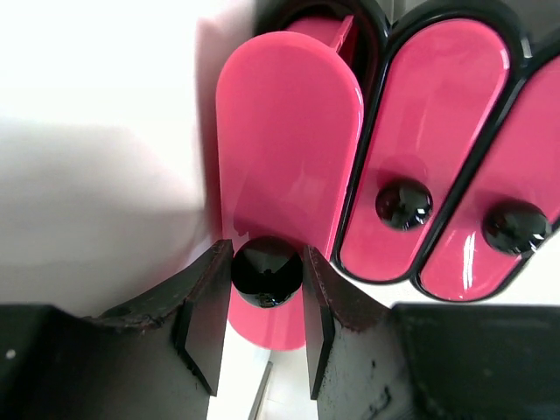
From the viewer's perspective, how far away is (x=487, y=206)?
0.596 ft

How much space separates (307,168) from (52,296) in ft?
0.277

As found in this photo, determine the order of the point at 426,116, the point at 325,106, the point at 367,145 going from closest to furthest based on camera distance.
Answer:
1. the point at 325,106
2. the point at 426,116
3. the point at 367,145

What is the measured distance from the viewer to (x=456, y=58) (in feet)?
0.461

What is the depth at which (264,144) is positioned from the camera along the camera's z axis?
120mm

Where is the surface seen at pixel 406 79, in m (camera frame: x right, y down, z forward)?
(0.056, -0.059, 0.151)

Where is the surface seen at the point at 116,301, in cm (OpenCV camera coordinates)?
(-4.6, 2.5, 9.6)

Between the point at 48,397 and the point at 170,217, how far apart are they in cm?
8.5

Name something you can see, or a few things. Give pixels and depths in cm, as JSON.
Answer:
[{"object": "black knob", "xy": [266, 271], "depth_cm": 13.7}]

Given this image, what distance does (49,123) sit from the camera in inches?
2.45

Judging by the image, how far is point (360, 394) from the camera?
0.055 meters

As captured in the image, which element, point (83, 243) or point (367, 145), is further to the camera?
point (367, 145)

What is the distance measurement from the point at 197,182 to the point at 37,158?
7.6 centimetres

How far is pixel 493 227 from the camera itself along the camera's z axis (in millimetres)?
179

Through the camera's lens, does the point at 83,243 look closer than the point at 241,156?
Yes

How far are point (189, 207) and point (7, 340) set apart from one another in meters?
0.103

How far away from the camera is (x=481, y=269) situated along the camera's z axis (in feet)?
0.699

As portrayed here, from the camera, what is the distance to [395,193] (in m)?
0.179
